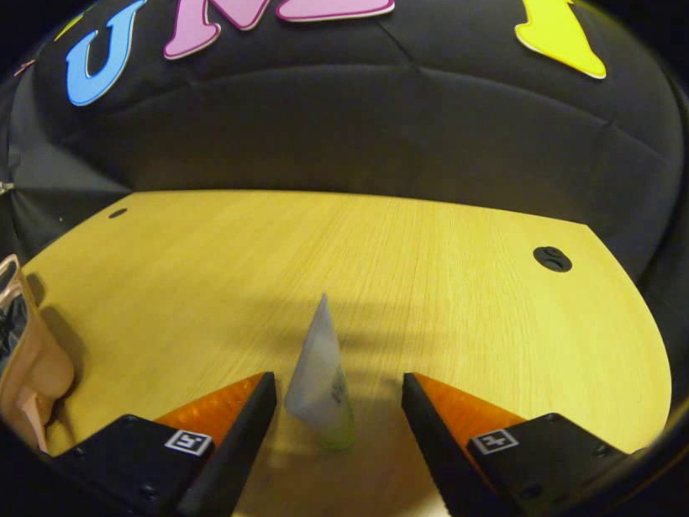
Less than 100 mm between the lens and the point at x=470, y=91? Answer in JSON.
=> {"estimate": false}
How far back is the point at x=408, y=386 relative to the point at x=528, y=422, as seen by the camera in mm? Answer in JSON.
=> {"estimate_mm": 66}
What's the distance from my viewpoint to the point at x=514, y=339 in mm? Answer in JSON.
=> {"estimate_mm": 184}
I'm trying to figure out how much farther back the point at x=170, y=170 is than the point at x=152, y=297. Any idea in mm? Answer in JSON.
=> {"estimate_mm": 231}
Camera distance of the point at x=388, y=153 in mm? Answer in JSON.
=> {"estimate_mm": 367}
